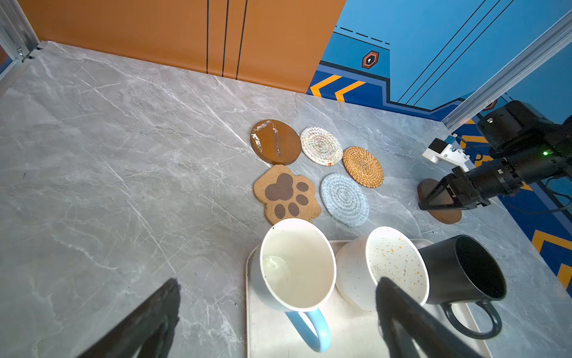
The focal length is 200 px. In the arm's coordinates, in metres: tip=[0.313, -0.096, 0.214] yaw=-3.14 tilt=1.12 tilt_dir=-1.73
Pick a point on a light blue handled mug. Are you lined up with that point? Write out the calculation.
Light blue handled mug: pixel (293, 261)
Spot straight below the gripper: (227, 316)
Error right in the picture ≈ 0.078 m
Error up in the picture ≈ 0.059 m
Picture right, in the arm's axes = (cos(yaw), sin(yaw)) = (cos(-3.14), sin(-3.14)) = (-1.000, -0.002)
Picture up, in the arm's axes = (-sin(yaw), cos(yaw)) = (0.002, -1.000)
Move = error right * picture right + error up * picture up = 0.078 * (-1.000, -0.002) + 0.059 * (0.002, -1.000) = (-0.078, -0.059) m
Goal = tip + move = (0.313, -0.096) + (-0.078, -0.059) = (0.235, -0.155) m
Distance to move = sqrt((-0.078)^2 + (-0.059)^2) = 0.098 m
Lined up (within 0.02 m)? 0.098 >= 0.02, so no
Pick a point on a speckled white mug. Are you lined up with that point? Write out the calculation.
Speckled white mug: pixel (382, 254)
Spot straight below the gripper: (227, 316)
Error right in the picture ≈ 0.219 m
Error up in the picture ≈ 0.074 m
Picture right, in the arm's axes = (cos(yaw), sin(yaw)) = (cos(-3.14), sin(-3.14)) = (-1.000, -0.002)
Picture up, in the arm's axes = (-sin(yaw), cos(yaw)) = (0.002, -1.000)
Move = error right * picture right + error up * picture up = 0.219 * (-1.000, -0.002) + 0.074 * (0.002, -1.000) = (-0.219, -0.074) m
Goal = tip + move = (0.313, -0.096) + (-0.219, -0.074) = (0.094, -0.170) m
Distance to move = sqrt((-0.219)^2 + (-0.074)^2) = 0.231 m
Lined up (within 0.02 m)? 0.231 >= 0.02, so no
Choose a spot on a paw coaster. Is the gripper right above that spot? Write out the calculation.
Paw coaster: pixel (284, 190)
Spot straight below the gripper: (227, 316)
Error right in the picture ≈ 0.076 m
Error up in the picture ≈ 0.179 m
Picture right, in the arm's axes = (cos(yaw), sin(yaw)) = (cos(-3.14), sin(-3.14)) = (-1.000, -0.002)
Picture up, in the arm's axes = (-sin(yaw), cos(yaw)) = (0.002, -1.000)
Move = error right * picture right + error up * picture up = 0.076 * (-1.000, -0.002) + 0.179 * (0.002, -1.000) = (-0.076, -0.179) m
Goal = tip + move = (0.313, -0.096) + (-0.076, -0.179) = (0.237, -0.275) m
Distance to move = sqrt((-0.076)^2 + (-0.179)^2) = 0.194 m
Lined up (within 0.02 m)? 0.194 >= 0.02, so no
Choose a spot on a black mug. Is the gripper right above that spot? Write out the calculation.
Black mug: pixel (457, 270)
Spot straight below the gripper: (227, 316)
Error right in the picture ≈ 0.293 m
Error up in the picture ≈ 0.047 m
Picture right, in the arm's axes = (cos(yaw), sin(yaw)) = (cos(-3.14), sin(-3.14)) = (-1.000, -0.002)
Picture up, in the arm's axes = (-sin(yaw), cos(yaw)) = (0.002, -1.000)
Move = error right * picture right + error up * picture up = 0.293 * (-1.000, -0.002) + 0.047 * (0.002, -1.000) = (-0.293, -0.048) m
Goal = tip + move = (0.313, -0.096) + (-0.293, -0.048) = (0.020, -0.144) m
Distance to move = sqrt((-0.293)^2 + (-0.048)^2) = 0.297 m
Lined up (within 0.02 m)? 0.297 >= 0.02, so no
